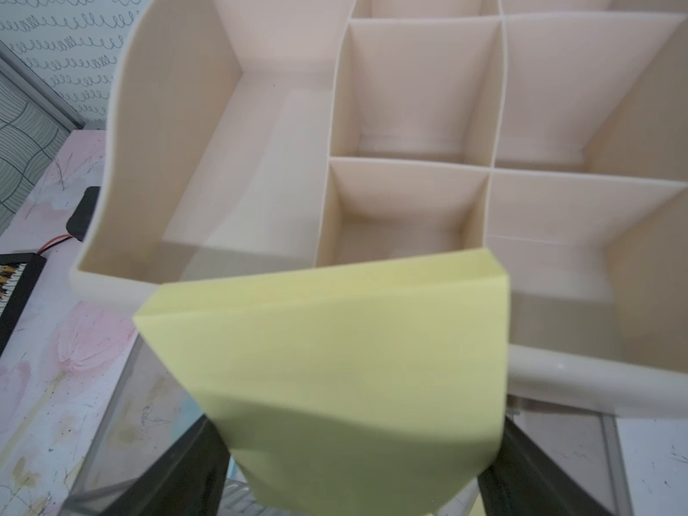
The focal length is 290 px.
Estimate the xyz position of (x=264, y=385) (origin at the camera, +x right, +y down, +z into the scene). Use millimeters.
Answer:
(-19, 28, 69)

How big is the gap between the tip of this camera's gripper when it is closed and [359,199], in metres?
0.07

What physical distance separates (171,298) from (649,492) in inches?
15.87

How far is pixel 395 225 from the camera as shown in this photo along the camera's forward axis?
0.398ft

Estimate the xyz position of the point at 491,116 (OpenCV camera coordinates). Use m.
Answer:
(0.050, -0.045, 0.097)

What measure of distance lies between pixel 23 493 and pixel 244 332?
456 mm

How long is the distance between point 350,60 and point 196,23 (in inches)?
3.56

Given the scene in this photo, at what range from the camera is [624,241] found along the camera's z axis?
0.331 feet

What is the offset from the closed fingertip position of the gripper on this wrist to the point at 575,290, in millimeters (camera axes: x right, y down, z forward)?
(84, -38, 10)

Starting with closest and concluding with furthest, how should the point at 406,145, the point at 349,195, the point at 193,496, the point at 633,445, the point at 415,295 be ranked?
1. the point at 415,295
2. the point at 193,496
3. the point at 349,195
4. the point at 406,145
5. the point at 633,445

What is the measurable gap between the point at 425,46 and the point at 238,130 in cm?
10.5

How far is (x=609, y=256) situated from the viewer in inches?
4.19

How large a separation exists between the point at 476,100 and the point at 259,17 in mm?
122

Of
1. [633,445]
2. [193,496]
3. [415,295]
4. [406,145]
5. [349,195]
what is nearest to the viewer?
[415,295]

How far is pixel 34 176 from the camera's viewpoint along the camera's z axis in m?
0.54

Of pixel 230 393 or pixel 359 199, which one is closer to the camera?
pixel 230 393

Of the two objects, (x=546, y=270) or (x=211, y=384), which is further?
(x=546, y=270)

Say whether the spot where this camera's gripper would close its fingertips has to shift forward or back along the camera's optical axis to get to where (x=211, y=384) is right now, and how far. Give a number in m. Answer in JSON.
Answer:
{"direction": "back", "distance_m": 0.025}

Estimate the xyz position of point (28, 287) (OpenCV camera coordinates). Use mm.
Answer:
(-444, 39, 412)

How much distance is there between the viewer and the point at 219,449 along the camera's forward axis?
86 millimetres

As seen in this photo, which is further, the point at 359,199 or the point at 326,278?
the point at 359,199

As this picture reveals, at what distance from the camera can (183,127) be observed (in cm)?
14.1

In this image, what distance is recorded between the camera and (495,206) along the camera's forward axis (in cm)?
10.3

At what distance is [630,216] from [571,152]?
46mm

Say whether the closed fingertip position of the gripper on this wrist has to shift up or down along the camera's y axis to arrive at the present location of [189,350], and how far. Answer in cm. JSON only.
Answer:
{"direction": "up", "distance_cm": 2.9}

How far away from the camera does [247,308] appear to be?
6.2 centimetres

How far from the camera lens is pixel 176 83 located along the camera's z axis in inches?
5.30
